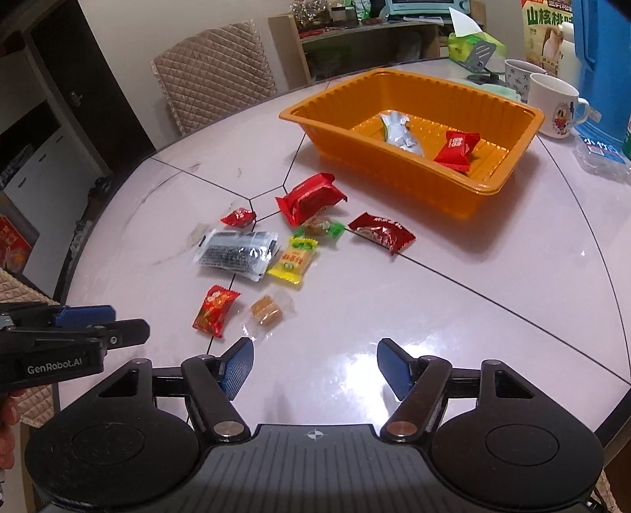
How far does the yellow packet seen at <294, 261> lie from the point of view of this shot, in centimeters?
It's 25.8 cm away.
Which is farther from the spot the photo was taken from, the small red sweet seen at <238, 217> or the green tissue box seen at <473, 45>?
The green tissue box, it's more distant.
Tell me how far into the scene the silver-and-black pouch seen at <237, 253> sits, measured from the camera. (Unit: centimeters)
Its depth is about 26.7 cm.
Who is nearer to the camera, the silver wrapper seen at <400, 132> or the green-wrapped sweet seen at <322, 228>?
That would be the green-wrapped sweet.
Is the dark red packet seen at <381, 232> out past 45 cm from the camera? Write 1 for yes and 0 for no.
0
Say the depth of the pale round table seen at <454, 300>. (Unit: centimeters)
Somewhere near 21.7 cm.
